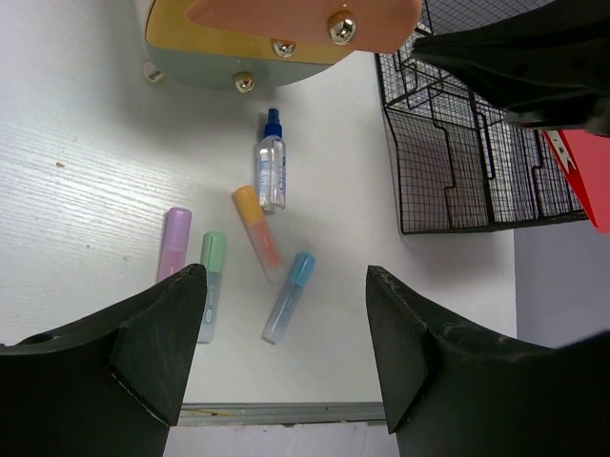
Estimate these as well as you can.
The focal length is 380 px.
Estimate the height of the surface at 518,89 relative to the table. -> about 29.8 cm
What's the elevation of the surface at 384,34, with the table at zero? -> about 20.7 cm
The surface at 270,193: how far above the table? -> about 2.0 cm
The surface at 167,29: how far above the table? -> about 12.1 cm
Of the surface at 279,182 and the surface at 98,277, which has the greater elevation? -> the surface at 279,182
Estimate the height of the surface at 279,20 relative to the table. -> about 19.4 cm
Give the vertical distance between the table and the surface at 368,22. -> about 21.2 cm
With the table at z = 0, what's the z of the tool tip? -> about 27.0 cm
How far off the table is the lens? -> about 39.7 cm
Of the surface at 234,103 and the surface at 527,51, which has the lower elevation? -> the surface at 234,103
